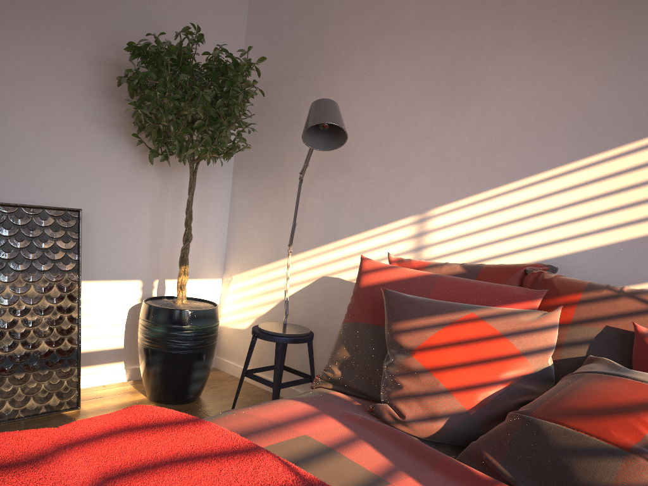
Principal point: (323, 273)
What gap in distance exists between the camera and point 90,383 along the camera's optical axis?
3.20 metres

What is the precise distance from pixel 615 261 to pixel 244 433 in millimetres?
1584

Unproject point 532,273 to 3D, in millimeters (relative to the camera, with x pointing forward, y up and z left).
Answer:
(2162, 3, -805)

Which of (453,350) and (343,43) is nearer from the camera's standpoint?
(453,350)

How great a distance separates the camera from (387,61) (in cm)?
288

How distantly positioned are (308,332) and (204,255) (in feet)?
3.52

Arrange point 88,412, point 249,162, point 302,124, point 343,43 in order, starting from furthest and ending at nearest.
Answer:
1. point 249,162
2. point 302,124
3. point 343,43
4. point 88,412

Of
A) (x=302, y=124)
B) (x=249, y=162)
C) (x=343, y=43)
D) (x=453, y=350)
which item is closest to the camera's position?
(x=453, y=350)

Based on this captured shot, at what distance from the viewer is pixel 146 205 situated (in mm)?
3295

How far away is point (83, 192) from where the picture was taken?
3.01m

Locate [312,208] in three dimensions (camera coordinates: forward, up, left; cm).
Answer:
(324, 38, 7)

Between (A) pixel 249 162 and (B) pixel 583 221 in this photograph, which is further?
(A) pixel 249 162

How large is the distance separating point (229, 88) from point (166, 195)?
83 cm

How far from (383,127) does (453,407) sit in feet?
5.60

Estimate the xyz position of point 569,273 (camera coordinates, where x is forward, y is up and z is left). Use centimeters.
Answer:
(228, 0, -100)

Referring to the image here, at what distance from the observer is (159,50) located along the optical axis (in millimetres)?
2638

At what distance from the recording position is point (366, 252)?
2975mm

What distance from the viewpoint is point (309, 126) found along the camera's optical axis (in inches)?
90.3

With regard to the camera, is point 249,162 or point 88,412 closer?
point 88,412

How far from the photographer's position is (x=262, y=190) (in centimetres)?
352

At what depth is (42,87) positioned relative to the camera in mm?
2778

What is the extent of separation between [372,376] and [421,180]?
1169 millimetres

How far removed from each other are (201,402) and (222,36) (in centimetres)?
223
